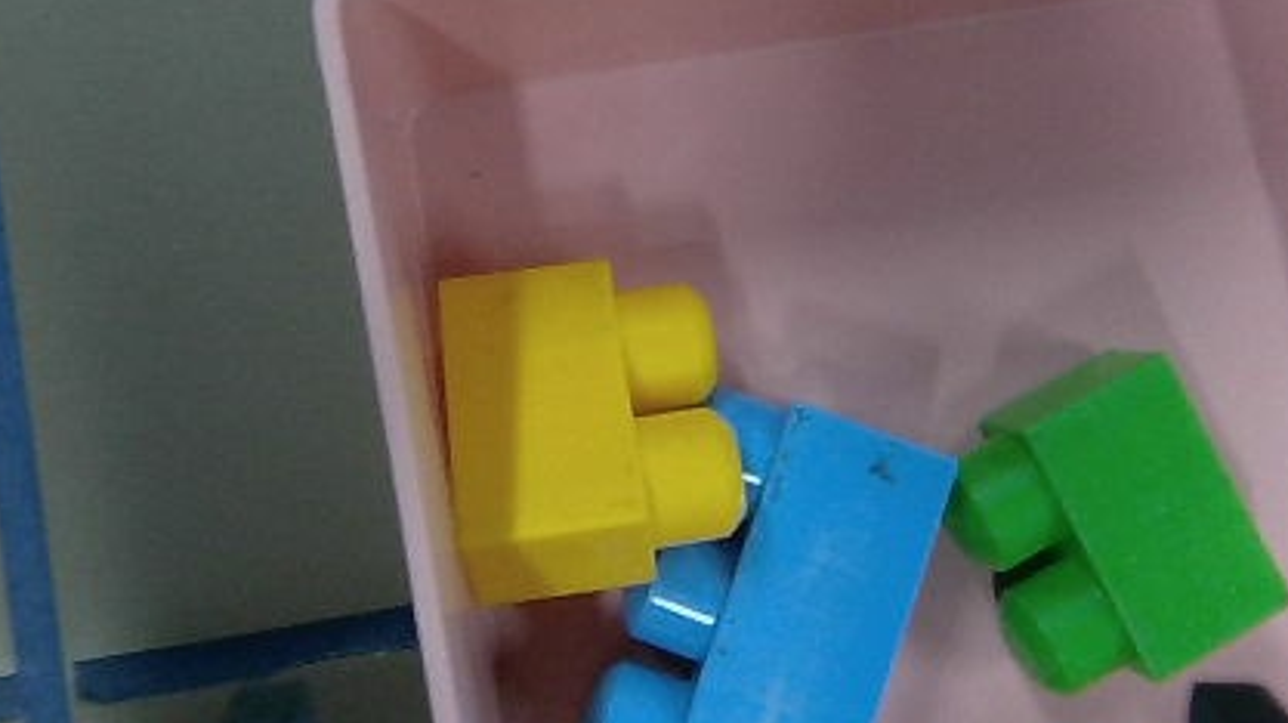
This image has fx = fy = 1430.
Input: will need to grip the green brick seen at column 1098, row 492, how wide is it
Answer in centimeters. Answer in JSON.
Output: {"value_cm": 5.1}
